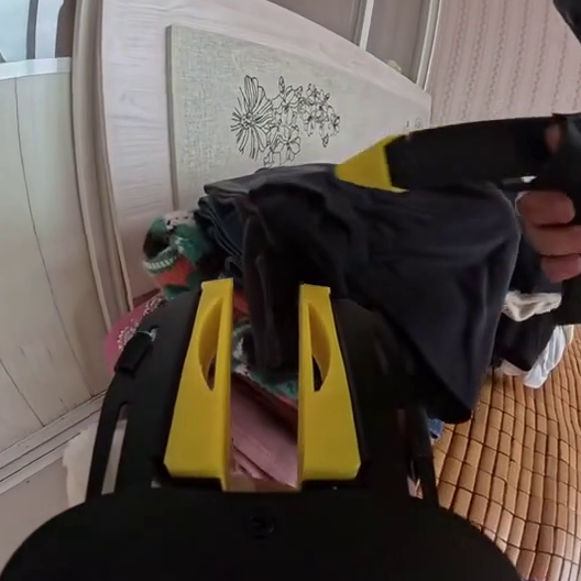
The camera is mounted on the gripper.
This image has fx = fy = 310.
The surface at column 479, row 41 and the surface at column 193, row 241 sit about 2.1m from each other.
From the look of it, the surface at column 450, row 28 is 1.3m from the camera.
Measured from the camera, the surface at column 402, row 123 is 1.3m away.
The surface at column 479, row 41 has a depth from the camera of 1.3m.
From the viewpoint of this photo, the surface at column 451, row 96 is 1.5m away.
The distance between the camera and the surface at column 501, row 101 comes out to 1.4m.
The distance separating the surface at column 450, row 28 and the surface at column 451, row 96 is roughly 0.4m.
